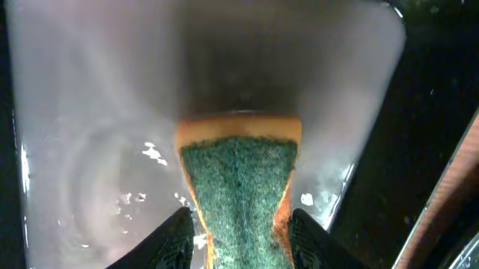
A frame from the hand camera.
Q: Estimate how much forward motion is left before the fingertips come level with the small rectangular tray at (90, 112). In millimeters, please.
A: 38
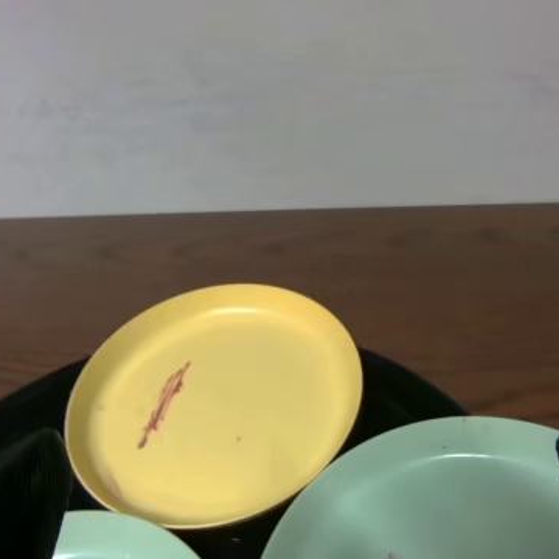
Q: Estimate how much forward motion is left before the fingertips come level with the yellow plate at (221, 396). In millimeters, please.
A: 205
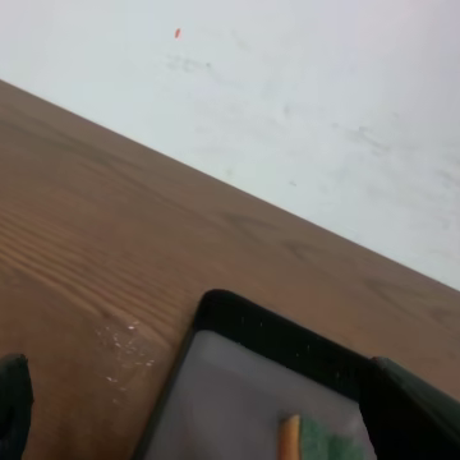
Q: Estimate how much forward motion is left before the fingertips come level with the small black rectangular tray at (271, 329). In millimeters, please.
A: 205
